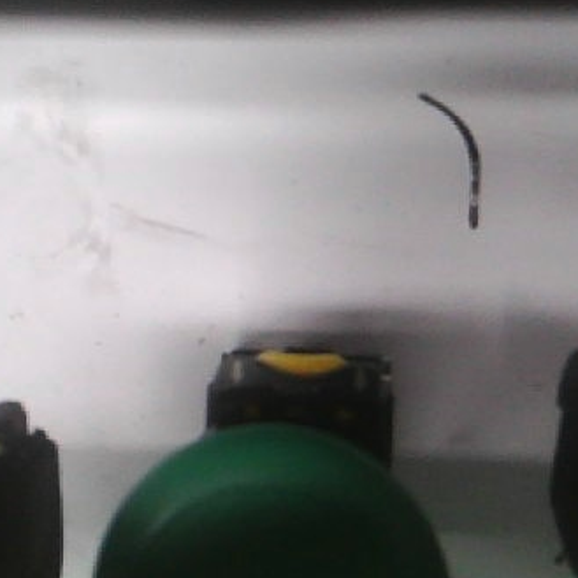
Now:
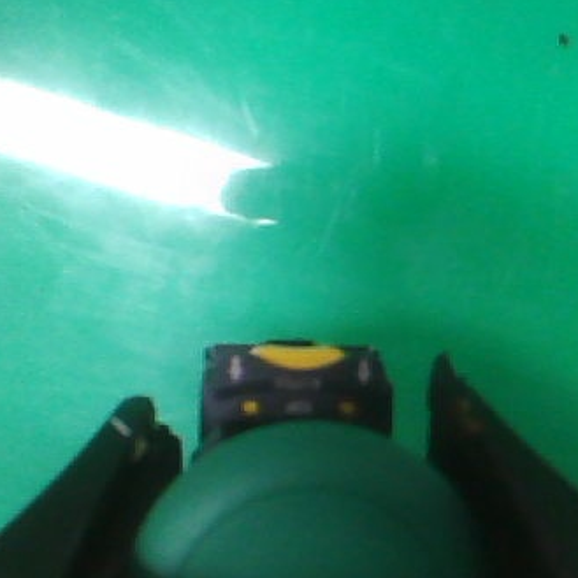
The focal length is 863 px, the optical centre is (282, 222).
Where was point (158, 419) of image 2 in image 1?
on the gripper
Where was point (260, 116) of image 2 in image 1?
out of view
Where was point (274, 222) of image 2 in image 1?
out of view
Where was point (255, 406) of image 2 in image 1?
moved
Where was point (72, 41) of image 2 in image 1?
out of view
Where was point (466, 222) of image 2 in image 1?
out of view
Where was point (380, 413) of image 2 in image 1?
on the gripper
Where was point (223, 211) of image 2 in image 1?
out of view
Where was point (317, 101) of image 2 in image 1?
out of view
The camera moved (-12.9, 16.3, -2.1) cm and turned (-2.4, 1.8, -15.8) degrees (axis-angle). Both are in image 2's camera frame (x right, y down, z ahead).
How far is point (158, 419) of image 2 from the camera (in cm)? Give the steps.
Match in image 1: it moves with the camera, so can't triangulate
Depth by eye ≈ 10.4 cm
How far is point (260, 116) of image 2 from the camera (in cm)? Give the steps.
Match in image 1: out of view, so can't triangulate
Depth by eye ≈ 19.3 cm
